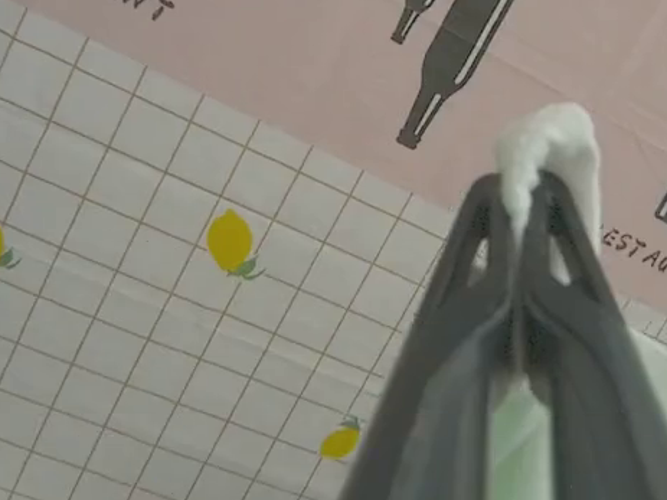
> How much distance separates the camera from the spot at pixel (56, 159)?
67.5 cm
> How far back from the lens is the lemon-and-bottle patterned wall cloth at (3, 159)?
67.9 cm
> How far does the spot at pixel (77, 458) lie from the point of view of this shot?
77.6 cm
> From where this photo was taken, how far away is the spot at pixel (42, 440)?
77.2 cm
